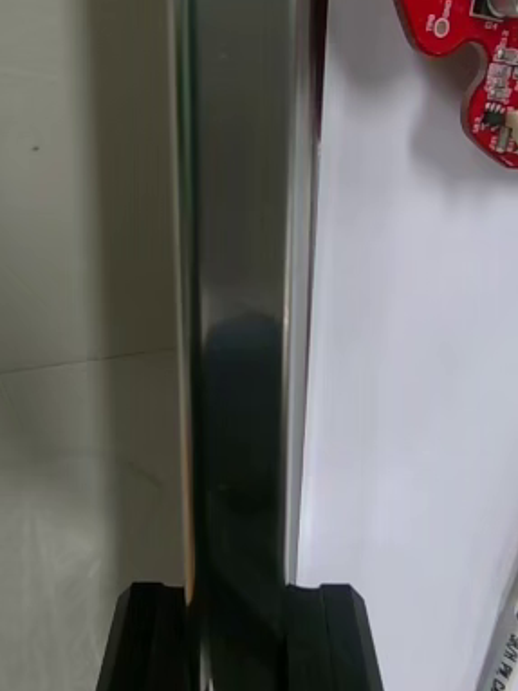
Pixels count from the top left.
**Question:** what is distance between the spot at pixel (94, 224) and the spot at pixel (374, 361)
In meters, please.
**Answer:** About 0.053 m

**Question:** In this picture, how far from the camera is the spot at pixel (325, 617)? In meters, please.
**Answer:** About 0.094 m

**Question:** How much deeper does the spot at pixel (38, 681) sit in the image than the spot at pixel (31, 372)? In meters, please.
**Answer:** About 0.024 m

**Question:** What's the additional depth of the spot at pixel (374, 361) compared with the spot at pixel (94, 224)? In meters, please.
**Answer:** About 0.025 m

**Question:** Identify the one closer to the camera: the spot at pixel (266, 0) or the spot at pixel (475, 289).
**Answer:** The spot at pixel (266, 0)

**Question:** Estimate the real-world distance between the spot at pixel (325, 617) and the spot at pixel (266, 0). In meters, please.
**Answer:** About 0.073 m

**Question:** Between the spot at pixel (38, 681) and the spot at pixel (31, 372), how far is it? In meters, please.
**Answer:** About 0.059 m

